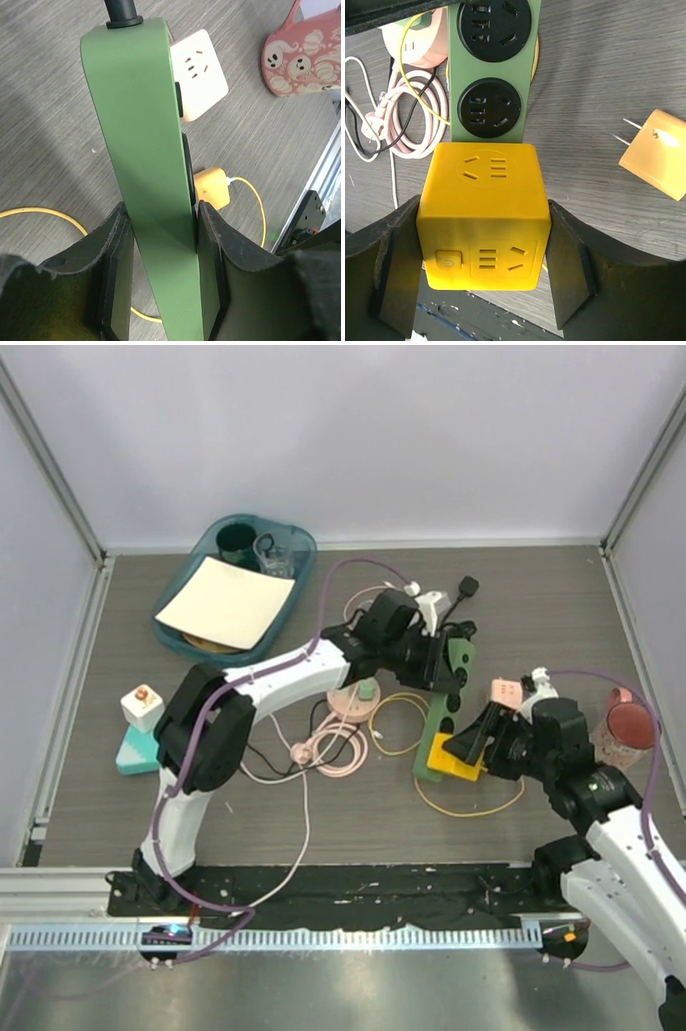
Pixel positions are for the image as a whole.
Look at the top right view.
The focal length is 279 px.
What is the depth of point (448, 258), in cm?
12.7
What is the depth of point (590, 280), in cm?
7.7
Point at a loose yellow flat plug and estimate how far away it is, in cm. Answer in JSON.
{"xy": [668, 153], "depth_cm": 16.3}
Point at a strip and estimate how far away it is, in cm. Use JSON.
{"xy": [454, 64], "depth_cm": 14.9}
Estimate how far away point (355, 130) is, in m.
0.428
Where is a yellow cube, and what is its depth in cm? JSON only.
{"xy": [487, 205], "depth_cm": 12.0}
